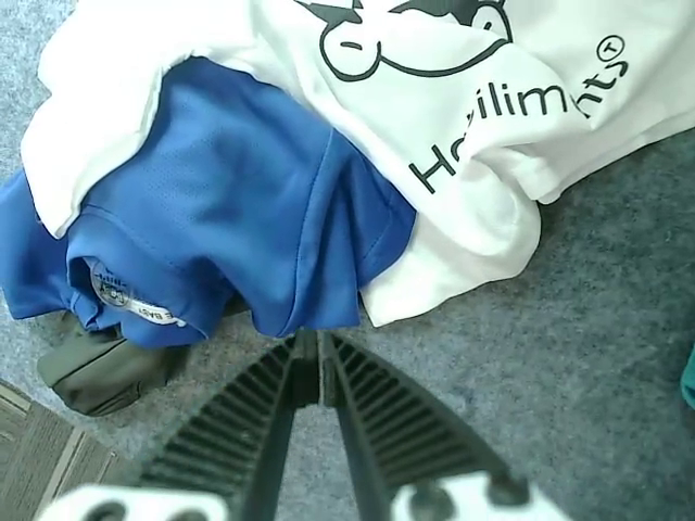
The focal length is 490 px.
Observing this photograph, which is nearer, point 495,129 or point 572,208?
point 495,129

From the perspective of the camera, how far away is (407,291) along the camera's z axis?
0.252 meters

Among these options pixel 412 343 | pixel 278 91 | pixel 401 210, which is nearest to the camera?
pixel 278 91

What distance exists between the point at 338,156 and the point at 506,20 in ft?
0.334

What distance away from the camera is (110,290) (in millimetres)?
218

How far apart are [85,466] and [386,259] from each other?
111.0 cm

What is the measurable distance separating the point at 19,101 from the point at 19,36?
0.125 feet

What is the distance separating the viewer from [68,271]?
237 mm

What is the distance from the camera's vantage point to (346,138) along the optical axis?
213 mm

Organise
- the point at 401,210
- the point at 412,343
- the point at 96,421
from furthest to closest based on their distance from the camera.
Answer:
the point at 96,421, the point at 412,343, the point at 401,210

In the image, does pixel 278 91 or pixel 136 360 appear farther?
pixel 136 360

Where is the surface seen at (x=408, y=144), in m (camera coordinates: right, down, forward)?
(0.030, -0.055, 0.231)

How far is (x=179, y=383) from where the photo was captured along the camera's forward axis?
0.287 m

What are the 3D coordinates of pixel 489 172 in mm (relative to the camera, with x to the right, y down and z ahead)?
(63, -40, 216)

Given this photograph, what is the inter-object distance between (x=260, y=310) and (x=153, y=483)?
0.137 metres

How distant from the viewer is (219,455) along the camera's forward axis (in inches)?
3.42

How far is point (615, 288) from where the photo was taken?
0.244m

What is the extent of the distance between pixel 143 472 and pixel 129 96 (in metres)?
0.146

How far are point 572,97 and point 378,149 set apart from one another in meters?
0.094

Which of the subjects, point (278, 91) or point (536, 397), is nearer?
point (278, 91)

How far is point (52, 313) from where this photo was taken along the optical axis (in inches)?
11.45

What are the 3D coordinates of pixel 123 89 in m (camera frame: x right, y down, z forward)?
(-0.083, -0.064, 0.183)

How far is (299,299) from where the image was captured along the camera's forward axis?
22.4cm
